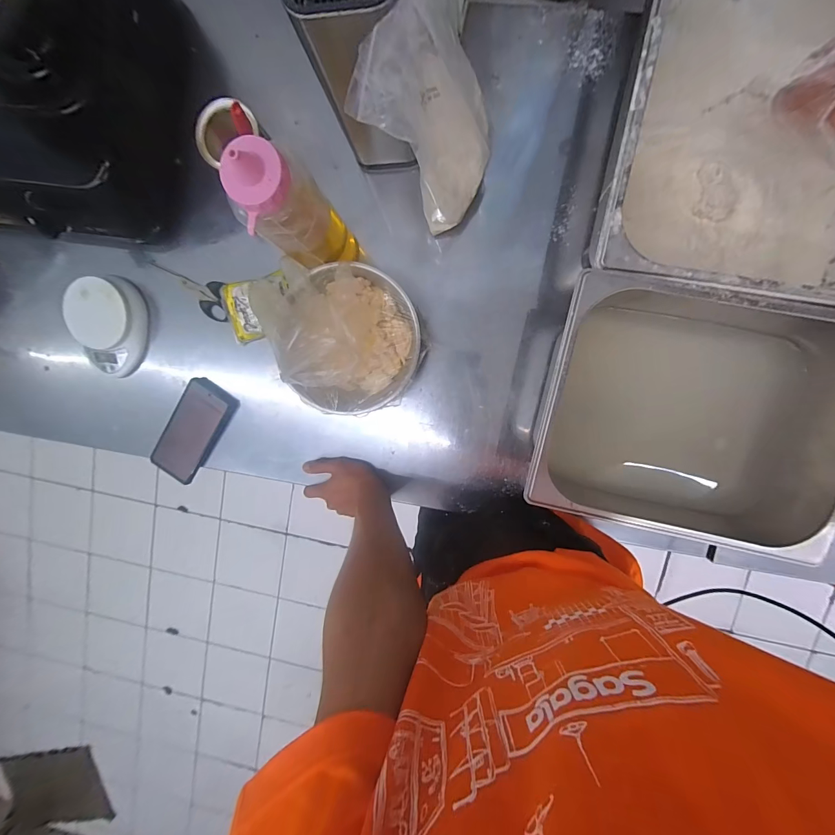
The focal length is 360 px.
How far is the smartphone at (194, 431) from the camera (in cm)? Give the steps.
Opposite edges: (219, 386), (166, 473)
Physical size across the view ≈ 16.6 cm
Size in pixels = √((219 − 166)² + (473 − 386)²) = 102 px
Distance = focal length × physical size / size in pixels = 360 × 16.6 / 102 = 58.6 cm
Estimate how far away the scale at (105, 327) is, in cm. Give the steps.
Opposite edges: (113, 276), (114, 377)
Physical size across the view ≈ 15.9 cm
Size in pixels = √((114 − 113)² + (377 − 276)²) = 101 px
Distance = focal length × physical size / size in pixels = 360 × 15.9 / 101 = 56.7 cm
